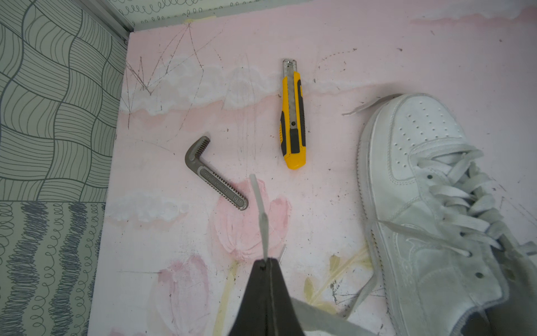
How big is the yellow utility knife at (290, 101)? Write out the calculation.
Real size ≈ 15.8 cm
Edge pixels: (289, 59), (293, 169)
Size in the image = √((293 − 289)² + (169 − 59)²) = 110 px
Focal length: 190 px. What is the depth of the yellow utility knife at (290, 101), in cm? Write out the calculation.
Distance = focal length × real size / size in the image = 190 × 15.8 / 110 = 27.3 cm
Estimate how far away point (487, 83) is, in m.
0.245
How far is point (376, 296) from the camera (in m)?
0.226
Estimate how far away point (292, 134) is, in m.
0.258
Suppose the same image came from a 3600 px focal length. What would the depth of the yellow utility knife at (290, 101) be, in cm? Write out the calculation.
Distance = focal length × real size / size in the image = 3600 × 15.8 / 110 = 517.1 cm
